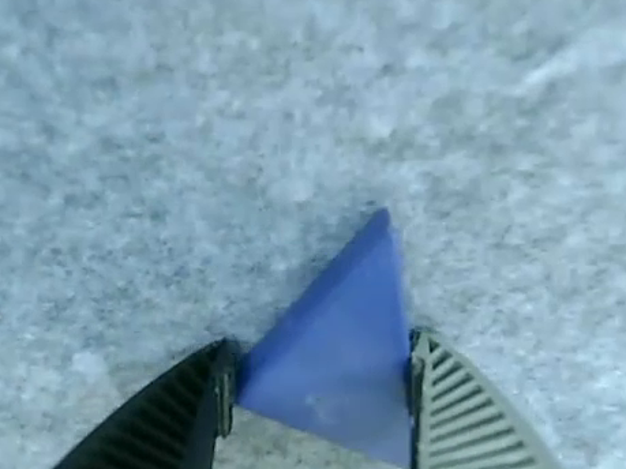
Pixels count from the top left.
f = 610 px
The depth of the dark blue triangle at x=334, y=349 is 10.9 centimetres.
The real-world distance between the dark blue triangle at x=334, y=349 and pixel x=94, y=85 is approximately 5.9 centimetres.
By my estimate, pixel x=74, y=149 is 8.9 centimetres from the camera.
Looking through the camera, pixel x=513, y=216 is about 10.3 centimetres away.
Pixel x=113, y=145 has a depth from the camera of 8.9 centimetres.
The depth at pixel x=87, y=209 is 9.5 centimetres.
The depth of pixel x=94, y=85 is 8.4 centimetres.
The camera is separated from pixel x=581, y=326 by 12.0 centimetres.
